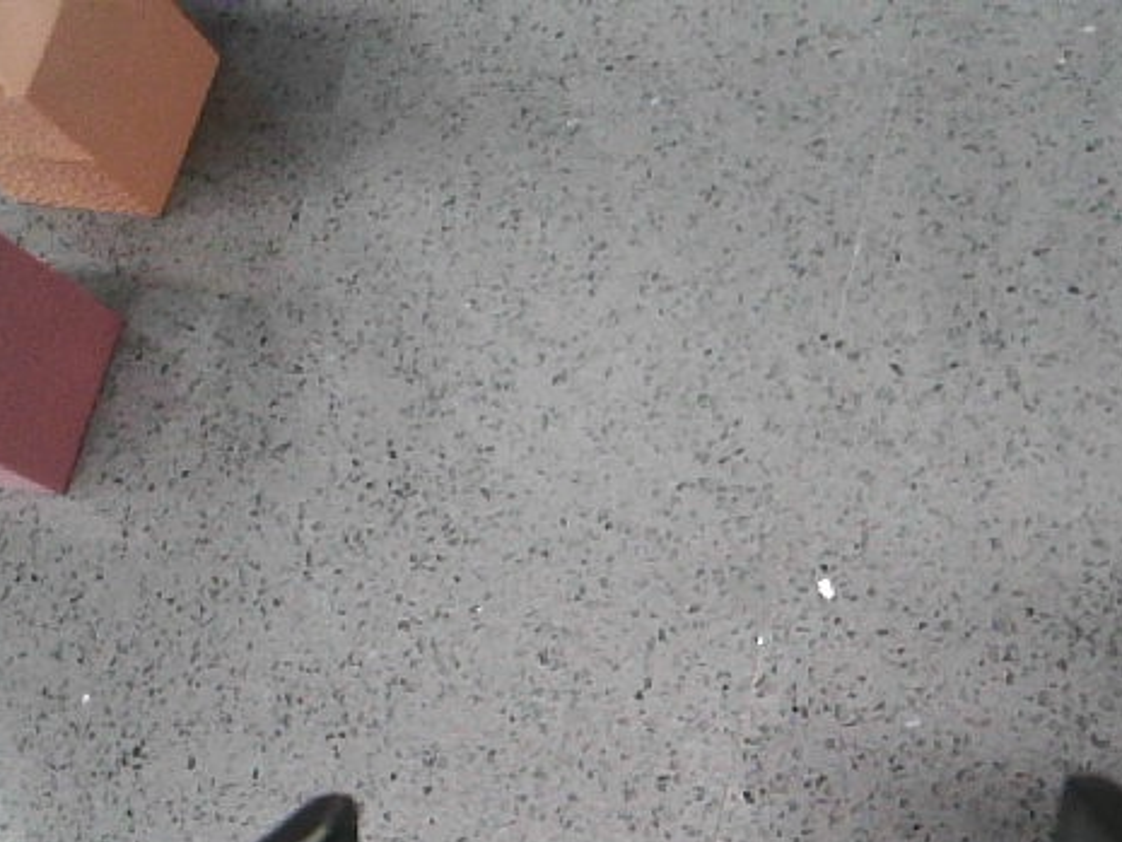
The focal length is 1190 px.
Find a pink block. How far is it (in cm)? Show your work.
Location: (27, 343)
Endpoints: (31, 256), (31, 488)
Size in the image = 488 − 256 = 232 px
Real size ≈ 6.6 cm
Depth = focal length × real size ÷ size in the image = 1190 × 6.6 ÷ 232 = 33.9 cm
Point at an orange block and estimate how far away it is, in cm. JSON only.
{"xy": [71, 97], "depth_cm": 34.3}
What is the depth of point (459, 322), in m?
0.35
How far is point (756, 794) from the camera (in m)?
0.29
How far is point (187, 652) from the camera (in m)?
0.34
